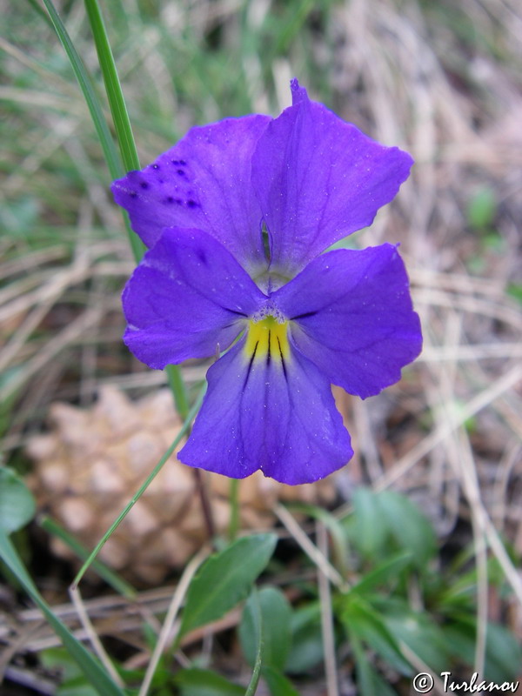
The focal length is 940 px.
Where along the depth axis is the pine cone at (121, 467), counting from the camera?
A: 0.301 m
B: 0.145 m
B: 0.145 m
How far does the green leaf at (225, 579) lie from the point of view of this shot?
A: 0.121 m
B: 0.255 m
A: 0.121 m
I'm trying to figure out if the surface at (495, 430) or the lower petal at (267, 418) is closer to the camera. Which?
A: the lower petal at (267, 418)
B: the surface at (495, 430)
A: the lower petal at (267, 418)
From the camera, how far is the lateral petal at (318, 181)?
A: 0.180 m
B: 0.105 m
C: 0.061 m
B: 0.105 m
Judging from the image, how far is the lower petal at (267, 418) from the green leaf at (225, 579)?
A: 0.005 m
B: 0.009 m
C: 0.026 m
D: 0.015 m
C: 0.026 m
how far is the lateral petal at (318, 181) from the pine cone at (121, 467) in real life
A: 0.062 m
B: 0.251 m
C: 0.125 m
A: 0.062 m
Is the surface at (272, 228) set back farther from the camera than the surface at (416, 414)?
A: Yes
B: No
B: No
